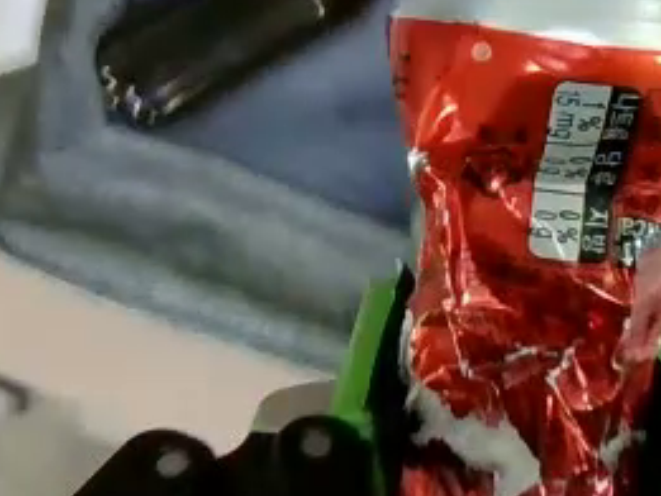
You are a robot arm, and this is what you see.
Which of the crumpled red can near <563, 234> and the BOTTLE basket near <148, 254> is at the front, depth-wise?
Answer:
the crumpled red can
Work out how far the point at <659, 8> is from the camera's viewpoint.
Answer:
9.9 centimeters
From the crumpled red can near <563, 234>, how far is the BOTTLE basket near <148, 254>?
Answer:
32.4 centimeters
